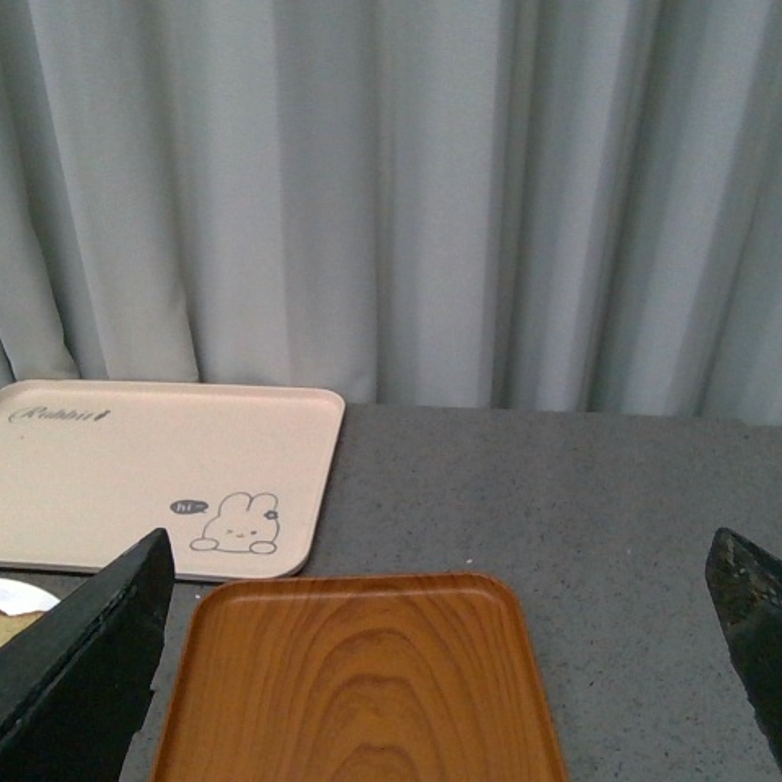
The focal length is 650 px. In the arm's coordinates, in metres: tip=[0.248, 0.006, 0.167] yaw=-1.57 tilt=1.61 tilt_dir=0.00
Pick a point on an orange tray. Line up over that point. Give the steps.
Orange tray: pixel (370, 676)
Spot straight below the gripper: below the image
Gap right in the image: about -0.018 m
Gap up in the image: about 0.197 m
Image right, in the arm's axes = (cos(yaw), sin(yaw)) = (cos(-1.57), sin(-1.57)) = (0.001, -1.000)
Image up, in the arm's axes = (-sin(yaw), cos(yaw)) = (1.000, 0.001)
Move = gap right * image right + gap up * image up = -0.018 * (0.001, -1.000) + 0.197 * (1.000, 0.001) = (0.197, 0.018) m
New position = tip + move = (0.248, 0.006) + (0.197, 0.018) = (0.445, 0.024) m
Distance to move = sqrt(0.197^2 + 0.018^2) = 0.198 m
Lined up to begin with (within 0.02 m)? 0.198 >= 0.02, so no
